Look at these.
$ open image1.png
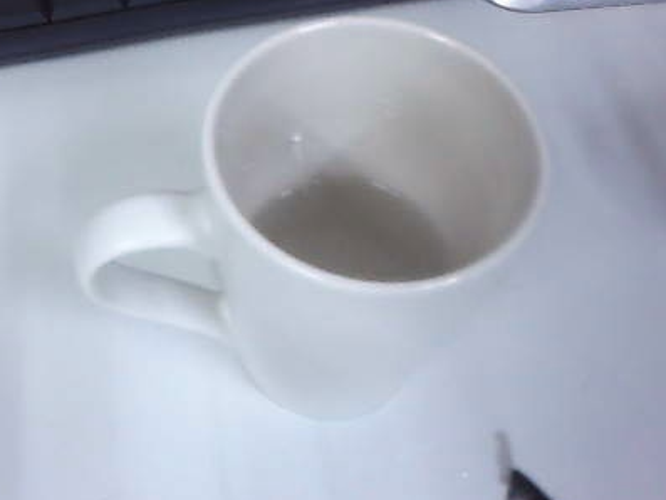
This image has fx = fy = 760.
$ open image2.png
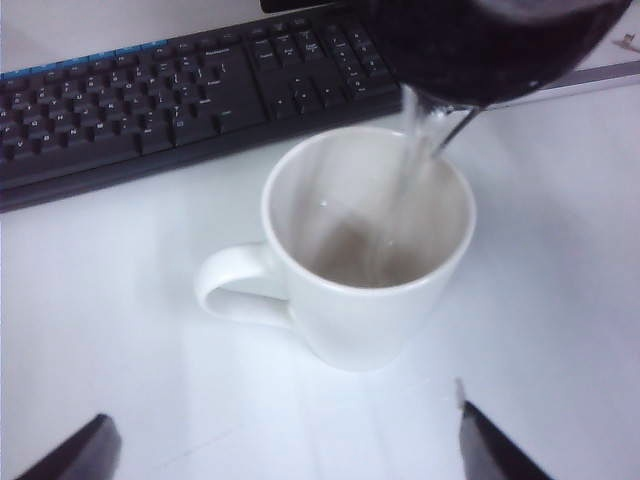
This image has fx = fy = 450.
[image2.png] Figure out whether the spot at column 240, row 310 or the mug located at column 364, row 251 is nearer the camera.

spot at column 240, row 310

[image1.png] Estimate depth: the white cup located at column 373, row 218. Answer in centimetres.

27.2

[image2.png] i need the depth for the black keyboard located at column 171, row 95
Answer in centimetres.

35.8

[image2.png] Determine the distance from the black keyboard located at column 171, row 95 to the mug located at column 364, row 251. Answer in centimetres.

20.7

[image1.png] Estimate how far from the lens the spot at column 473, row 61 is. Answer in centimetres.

20.2

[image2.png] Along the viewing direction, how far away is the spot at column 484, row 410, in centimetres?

25.5

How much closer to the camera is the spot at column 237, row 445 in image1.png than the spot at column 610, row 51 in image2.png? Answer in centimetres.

14.2

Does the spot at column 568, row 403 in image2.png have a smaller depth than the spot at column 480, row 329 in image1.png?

yes

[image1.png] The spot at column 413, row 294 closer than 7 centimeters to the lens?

no

